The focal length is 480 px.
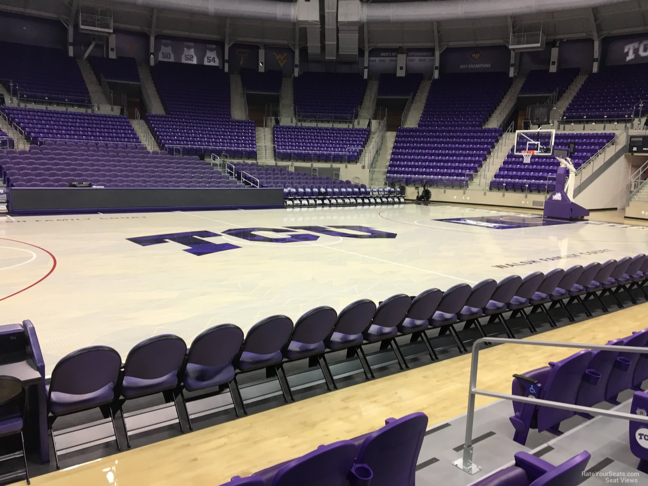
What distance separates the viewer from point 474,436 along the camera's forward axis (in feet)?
9.80

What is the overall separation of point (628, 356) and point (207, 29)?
1130 inches

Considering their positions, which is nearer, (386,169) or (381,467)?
(381,467)

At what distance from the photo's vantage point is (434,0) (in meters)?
24.1

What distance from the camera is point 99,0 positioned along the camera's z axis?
22469 millimetres

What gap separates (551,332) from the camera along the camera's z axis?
5.42 meters

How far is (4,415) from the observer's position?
269 cm

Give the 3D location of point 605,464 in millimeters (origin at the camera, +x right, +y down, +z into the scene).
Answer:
(1470, 1155, 2512)

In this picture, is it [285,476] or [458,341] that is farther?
[458,341]

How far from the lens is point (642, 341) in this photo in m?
3.46

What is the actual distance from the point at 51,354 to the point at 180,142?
19111 mm

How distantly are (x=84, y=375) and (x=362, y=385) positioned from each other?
2.09 metres

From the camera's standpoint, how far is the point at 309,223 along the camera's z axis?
13.4 meters

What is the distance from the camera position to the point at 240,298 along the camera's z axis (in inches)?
241

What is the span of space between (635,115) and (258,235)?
19.6m

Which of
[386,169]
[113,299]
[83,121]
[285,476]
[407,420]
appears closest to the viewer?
[285,476]

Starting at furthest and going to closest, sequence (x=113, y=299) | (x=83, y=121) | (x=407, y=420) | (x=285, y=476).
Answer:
(x=83, y=121), (x=113, y=299), (x=407, y=420), (x=285, y=476)

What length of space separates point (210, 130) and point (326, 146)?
5848 mm

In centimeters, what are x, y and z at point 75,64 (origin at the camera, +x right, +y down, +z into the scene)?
(-1266, -908, 2452)

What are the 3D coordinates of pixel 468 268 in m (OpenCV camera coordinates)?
(2.46, 0.43, 8.17)

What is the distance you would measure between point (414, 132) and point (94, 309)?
23.2 metres

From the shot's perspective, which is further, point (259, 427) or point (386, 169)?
point (386, 169)

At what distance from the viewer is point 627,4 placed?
74.2 ft
